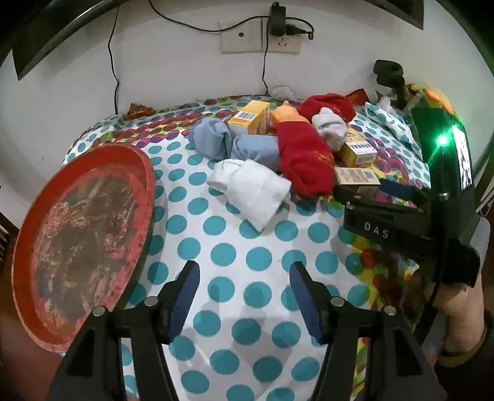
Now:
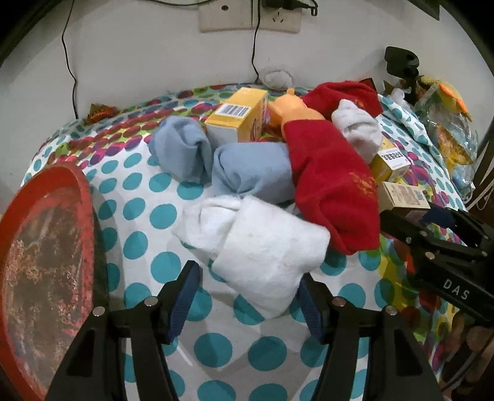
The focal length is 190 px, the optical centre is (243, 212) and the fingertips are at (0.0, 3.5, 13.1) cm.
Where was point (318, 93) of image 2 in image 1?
[307, 103]
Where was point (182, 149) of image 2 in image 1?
[213, 137]
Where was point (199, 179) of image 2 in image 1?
[222, 157]
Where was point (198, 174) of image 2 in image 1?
[222, 154]
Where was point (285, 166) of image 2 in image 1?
[275, 148]
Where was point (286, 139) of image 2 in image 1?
[277, 133]
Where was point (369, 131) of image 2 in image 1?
[336, 127]
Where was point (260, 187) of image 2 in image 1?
[258, 157]
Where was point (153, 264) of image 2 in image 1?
[189, 204]
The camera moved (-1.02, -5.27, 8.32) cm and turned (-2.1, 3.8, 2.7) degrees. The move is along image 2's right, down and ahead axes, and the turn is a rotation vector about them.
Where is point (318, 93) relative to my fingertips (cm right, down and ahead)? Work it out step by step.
Same point in image 1: (307, 103)
Lens distortion: too large to triangulate
Depth ≈ 18.4 cm
Right of the camera ≈ 9.1 cm
Down from the camera ≈ -14.5 cm
Offset = (right, down, depth) - fingertips = (9.1, -14.5, 18.4) - (0.0, 3.5, 13.1) = (9.1, -18.0, 5.3) cm
Between the fingers? no
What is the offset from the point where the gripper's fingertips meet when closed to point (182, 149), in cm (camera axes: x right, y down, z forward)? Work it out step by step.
Same point in image 1: (213, 137)
Lens distortion: too large to triangulate
Depth ≈ 12.6 cm
Right of the camera ≈ -4.4 cm
Down from the camera ≈ -4.6 cm
Offset = (right, down, depth) - fingertips = (-4.4, -4.6, 12.6) - (0.0, 3.5, 13.1) = (-4.4, -8.1, -0.5) cm
Between the fingers? no
